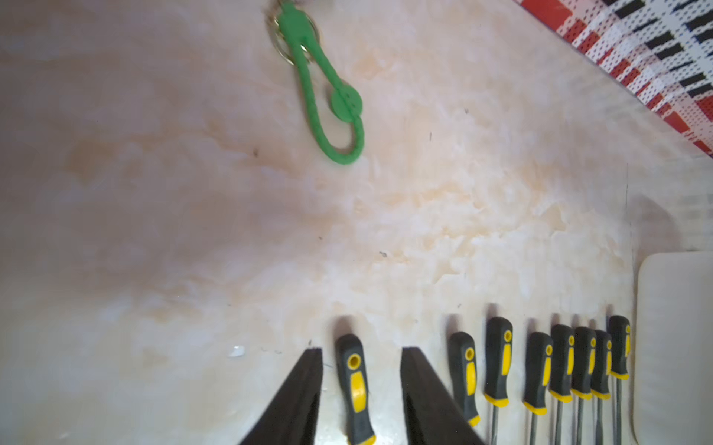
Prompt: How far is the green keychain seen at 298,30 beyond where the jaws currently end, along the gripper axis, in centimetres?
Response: 11.6 cm more.

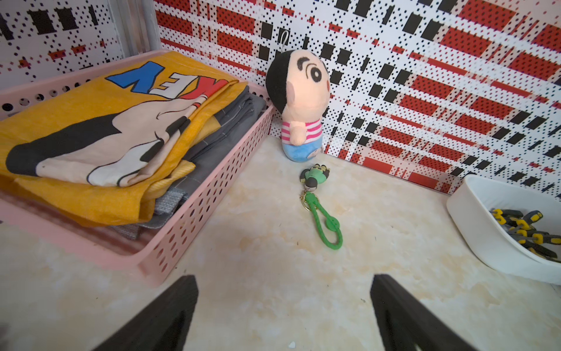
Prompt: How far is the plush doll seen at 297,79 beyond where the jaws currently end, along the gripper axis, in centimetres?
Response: 24.3 cm more.

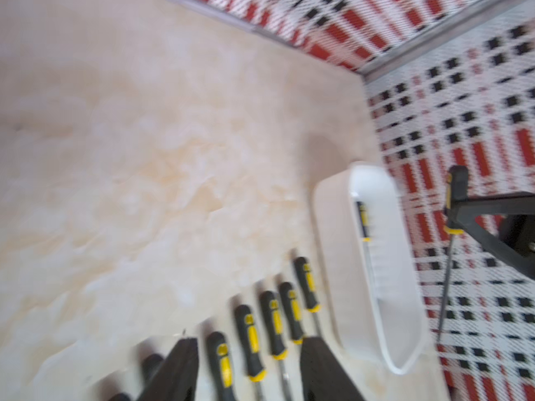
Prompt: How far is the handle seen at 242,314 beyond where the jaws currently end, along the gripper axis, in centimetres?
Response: 11.5 cm more.

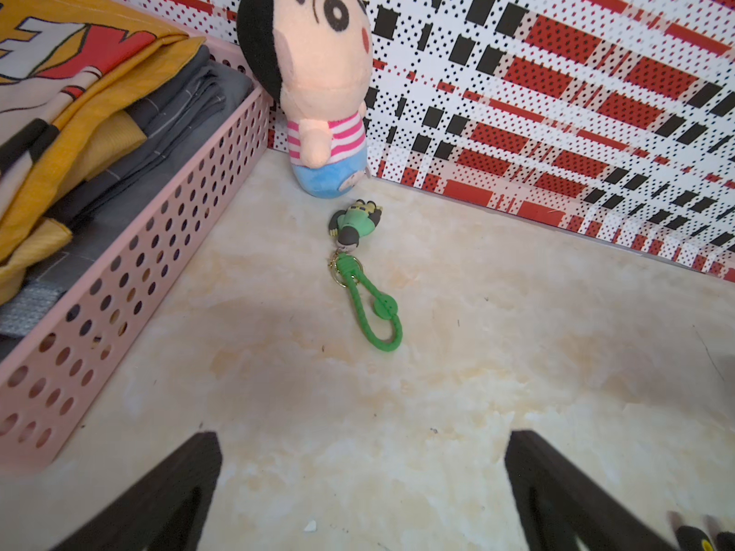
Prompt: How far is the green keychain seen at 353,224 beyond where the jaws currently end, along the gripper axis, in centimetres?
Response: 22.1 cm more.

